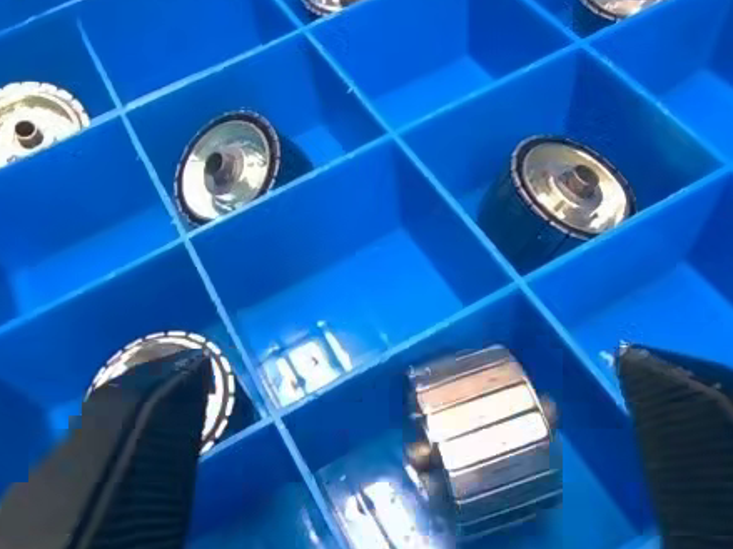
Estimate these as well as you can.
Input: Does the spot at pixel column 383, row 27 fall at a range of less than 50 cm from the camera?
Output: yes
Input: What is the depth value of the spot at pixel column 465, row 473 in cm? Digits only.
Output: 12.5
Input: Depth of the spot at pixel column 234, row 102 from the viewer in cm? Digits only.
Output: 19.3
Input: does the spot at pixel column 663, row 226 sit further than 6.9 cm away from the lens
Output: yes
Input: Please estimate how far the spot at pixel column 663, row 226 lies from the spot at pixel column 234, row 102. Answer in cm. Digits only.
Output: 12.0
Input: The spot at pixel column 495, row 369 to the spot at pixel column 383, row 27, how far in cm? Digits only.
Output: 11.9
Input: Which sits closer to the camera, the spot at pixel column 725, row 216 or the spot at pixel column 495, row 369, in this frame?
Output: spot at pixel column 495, row 369
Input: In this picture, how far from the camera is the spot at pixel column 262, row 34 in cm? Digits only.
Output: 23.1
